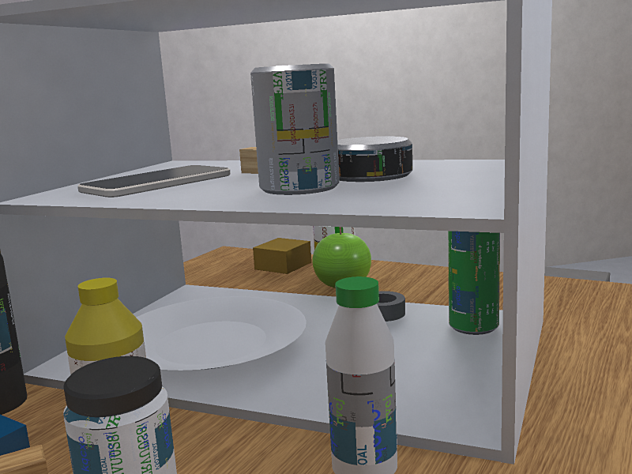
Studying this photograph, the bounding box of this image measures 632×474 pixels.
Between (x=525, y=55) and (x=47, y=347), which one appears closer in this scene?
(x=525, y=55)

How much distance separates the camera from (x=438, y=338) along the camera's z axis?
2.273ft

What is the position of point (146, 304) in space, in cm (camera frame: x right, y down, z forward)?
(-21.7, 8.6, 84.5)

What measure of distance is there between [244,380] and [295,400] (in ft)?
0.22

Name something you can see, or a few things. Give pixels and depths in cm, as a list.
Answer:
- plate (219, 331): 73.6 cm
- can (295, 128): 56.2 cm

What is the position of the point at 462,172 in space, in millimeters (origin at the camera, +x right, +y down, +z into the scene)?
(144, -63, 649)

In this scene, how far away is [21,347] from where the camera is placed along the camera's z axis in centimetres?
66.0

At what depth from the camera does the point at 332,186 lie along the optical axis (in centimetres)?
59.3

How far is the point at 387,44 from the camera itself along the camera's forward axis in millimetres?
2989

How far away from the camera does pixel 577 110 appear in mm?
3269

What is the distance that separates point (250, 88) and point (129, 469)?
8.611 ft

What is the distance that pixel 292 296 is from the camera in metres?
0.85

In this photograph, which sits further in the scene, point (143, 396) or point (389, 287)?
point (389, 287)

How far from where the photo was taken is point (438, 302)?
2.713ft

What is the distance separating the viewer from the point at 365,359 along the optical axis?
44.8 cm

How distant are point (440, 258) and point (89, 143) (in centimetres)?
270.0

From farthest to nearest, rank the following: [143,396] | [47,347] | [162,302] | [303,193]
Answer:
[162,302] → [47,347] → [303,193] → [143,396]

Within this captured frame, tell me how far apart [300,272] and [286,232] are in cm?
210.0
